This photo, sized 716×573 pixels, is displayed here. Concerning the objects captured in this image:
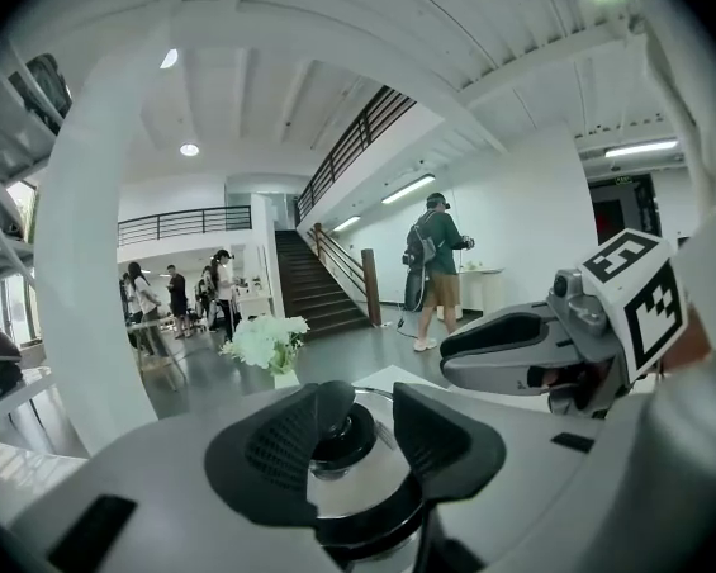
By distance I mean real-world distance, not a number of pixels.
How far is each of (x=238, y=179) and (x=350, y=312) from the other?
20.673ft

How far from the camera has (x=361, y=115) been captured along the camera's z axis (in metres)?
2.754

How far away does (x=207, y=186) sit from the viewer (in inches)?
193.57

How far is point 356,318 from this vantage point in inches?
127.01

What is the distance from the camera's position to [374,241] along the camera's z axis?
487.9 cm

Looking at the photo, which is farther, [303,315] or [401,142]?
[303,315]

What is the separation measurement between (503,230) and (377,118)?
2.584m

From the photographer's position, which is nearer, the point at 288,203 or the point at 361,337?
the point at 361,337

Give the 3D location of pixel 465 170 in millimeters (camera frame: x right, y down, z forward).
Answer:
(1771, -1908, 2641)

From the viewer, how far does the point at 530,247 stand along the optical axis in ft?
6.786

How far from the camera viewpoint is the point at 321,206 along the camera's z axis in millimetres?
4296

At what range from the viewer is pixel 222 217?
528.9 centimetres

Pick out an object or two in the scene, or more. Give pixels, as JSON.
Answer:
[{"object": "lid", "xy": [355, 484]}]

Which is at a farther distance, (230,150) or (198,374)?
(230,150)

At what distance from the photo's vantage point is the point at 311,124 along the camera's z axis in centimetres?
502.7

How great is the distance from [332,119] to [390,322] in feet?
19.744

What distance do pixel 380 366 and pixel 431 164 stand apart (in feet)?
10.650

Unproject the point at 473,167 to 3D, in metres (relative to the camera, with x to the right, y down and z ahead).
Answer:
(1.845, -1.897, 2.523)
